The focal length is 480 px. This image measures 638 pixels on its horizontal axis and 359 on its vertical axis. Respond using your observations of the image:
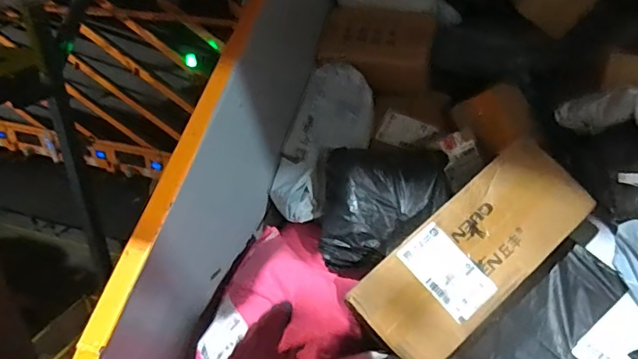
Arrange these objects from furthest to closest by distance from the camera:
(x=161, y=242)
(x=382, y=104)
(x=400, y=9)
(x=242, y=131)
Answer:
(x=382, y=104)
(x=400, y=9)
(x=242, y=131)
(x=161, y=242)

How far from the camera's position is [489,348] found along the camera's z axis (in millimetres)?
659

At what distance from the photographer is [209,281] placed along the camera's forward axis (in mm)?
728

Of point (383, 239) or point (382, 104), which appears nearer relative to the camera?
point (383, 239)

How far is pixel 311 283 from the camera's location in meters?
0.574

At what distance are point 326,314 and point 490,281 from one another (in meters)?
0.274

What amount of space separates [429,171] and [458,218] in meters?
0.117

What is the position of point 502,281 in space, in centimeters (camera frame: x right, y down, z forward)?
(25.8, 14.3, 67.2)

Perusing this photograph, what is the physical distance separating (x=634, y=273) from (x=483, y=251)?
0.649 feet

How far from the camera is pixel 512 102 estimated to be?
0.886 m

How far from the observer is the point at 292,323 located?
1.746 ft

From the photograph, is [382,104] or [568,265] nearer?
[568,265]

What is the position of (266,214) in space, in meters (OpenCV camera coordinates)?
(-0.099, 0.065, 0.898)

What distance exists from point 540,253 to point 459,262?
11.5cm

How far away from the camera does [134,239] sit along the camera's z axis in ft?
1.925

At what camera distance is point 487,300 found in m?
0.664

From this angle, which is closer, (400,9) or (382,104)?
(400,9)

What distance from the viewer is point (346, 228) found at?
0.759 metres

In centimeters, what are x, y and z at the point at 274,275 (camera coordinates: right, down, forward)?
(-6.0, 12.7, 63.4)

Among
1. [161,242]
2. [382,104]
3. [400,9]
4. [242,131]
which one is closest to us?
[161,242]

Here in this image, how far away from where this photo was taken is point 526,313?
679 millimetres

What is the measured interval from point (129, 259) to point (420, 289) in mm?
386

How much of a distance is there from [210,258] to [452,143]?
0.458m
